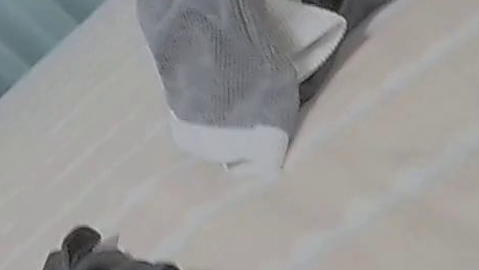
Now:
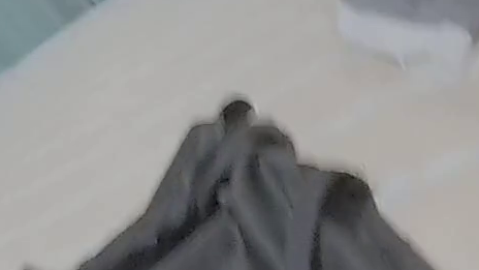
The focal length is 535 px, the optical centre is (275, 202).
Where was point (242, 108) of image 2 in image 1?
[85, 236]
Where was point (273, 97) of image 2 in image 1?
[116, 219]
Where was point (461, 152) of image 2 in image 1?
[276, 267]
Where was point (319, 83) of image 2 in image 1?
[159, 198]
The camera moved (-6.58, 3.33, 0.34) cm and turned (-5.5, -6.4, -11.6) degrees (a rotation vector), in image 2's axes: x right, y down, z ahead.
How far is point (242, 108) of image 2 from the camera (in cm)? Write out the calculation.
Match in image 1: (85, 236)
Lens distortion: too large to triangulate
Depth by eye ≈ 36.2 cm
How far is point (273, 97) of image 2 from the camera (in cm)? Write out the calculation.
Match in image 1: (116, 219)
Lens distortion: small
With the camera's turn undone = (116, 219) rotated by (5.5, 6.4, 11.6) degrees = (183, 142)
Disparity in x = 183 − 273 = -90 px
Pixels from centre = 183 − 275 = -92 px
Depth = (focal length × move right − pixels from centre × move ahead) / disparity = (535 × (-6.58) − (-92) × 0.34) / (-90) = (-3520.3 − (-31.28)) / (-90) = -3489.02 / (-90) = 38.8 cm
